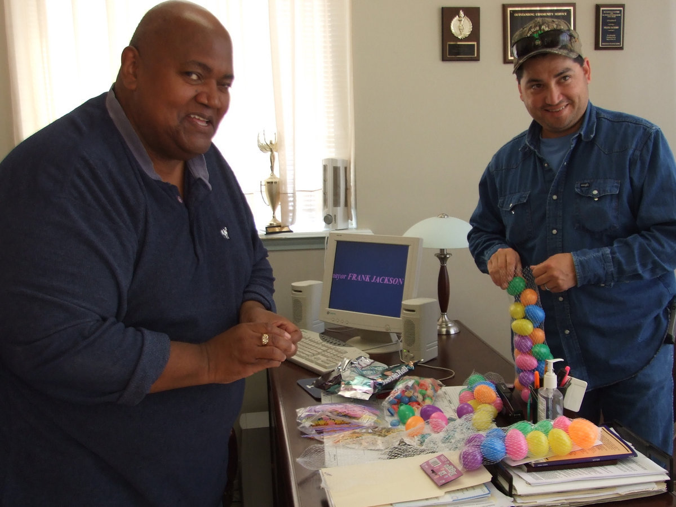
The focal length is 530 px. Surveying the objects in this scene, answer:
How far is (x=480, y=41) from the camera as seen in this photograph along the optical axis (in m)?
2.57

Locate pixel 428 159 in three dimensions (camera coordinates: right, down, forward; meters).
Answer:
(0.44, -0.46, 2.62)

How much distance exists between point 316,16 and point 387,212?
1030mm

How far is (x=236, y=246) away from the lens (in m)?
1.23

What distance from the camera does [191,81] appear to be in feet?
3.35

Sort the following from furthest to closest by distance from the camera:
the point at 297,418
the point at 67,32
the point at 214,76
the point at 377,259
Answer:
the point at 67,32, the point at 377,259, the point at 297,418, the point at 214,76

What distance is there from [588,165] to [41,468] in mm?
1453

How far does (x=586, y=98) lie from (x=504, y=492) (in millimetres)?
1051

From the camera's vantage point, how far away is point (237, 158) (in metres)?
2.70

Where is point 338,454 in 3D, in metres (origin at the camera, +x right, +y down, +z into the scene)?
(0.00, 0.42, 1.12)

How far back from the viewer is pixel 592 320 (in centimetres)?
141

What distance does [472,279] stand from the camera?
269cm

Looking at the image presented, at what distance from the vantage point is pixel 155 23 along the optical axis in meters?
1.00

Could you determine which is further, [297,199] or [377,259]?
[297,199]

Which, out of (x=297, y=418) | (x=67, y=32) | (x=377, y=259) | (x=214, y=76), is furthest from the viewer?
(x=67, y=32)

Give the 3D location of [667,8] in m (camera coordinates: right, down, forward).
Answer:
(1.61, -1.19, 2.61)

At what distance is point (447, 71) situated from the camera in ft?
8.45

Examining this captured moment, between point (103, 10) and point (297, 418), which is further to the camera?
point (103, 10)

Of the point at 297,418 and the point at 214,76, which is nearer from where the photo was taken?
the point at 214,76

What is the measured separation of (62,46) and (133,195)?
204 cm

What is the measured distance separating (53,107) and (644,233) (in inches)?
101

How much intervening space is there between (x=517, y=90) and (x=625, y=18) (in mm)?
630

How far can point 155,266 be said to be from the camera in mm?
1014
